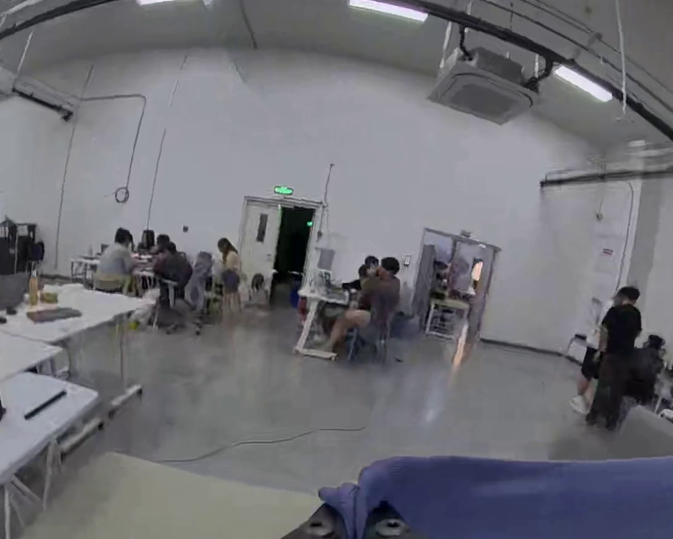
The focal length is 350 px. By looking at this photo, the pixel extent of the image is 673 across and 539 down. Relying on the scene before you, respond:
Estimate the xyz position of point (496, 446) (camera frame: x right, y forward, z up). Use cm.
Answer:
(135.9, 247.9, -143.2)

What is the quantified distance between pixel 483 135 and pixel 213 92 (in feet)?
18.098

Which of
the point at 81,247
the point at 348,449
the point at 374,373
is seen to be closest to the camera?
the point at 348,449

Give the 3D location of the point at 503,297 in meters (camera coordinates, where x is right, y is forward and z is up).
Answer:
(3.538, 6.950, -0.490)

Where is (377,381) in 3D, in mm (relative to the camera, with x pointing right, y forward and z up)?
(450, 3648, -1210)

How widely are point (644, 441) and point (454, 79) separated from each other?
3492 millimetres

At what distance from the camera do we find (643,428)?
84.8 cm

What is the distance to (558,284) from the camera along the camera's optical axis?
22.810ft

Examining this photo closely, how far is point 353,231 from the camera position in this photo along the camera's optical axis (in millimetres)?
6761

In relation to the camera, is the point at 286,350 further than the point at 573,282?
No

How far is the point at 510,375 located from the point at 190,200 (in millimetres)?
6527

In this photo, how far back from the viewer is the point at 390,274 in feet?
13.447

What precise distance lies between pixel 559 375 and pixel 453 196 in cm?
400.3

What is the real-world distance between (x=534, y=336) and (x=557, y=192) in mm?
3303

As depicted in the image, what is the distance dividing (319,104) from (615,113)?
226.57 inches

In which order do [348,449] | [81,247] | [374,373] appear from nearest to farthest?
[348,449] < [374,373] < [81,247]

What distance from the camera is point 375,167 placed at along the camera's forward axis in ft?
22.045

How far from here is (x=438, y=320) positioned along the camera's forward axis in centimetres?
700.0

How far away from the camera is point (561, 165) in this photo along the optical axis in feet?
22.305

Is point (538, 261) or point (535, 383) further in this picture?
point (538, 261)

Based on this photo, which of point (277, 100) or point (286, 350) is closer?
point (286, 350)

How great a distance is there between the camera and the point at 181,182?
21.475 ft

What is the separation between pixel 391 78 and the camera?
21.777 feet
